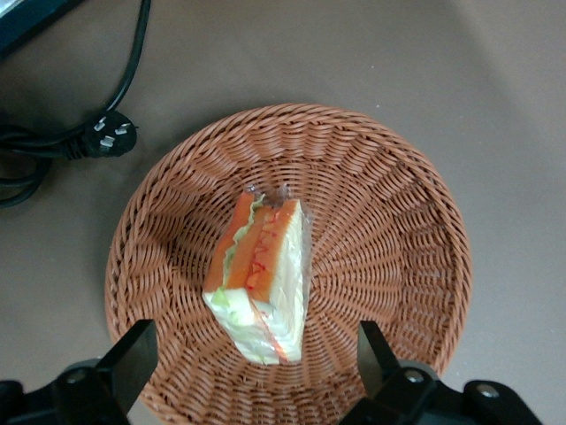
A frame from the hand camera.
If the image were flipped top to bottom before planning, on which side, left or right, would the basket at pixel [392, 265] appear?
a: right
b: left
a
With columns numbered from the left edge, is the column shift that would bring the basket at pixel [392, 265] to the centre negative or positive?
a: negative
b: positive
a
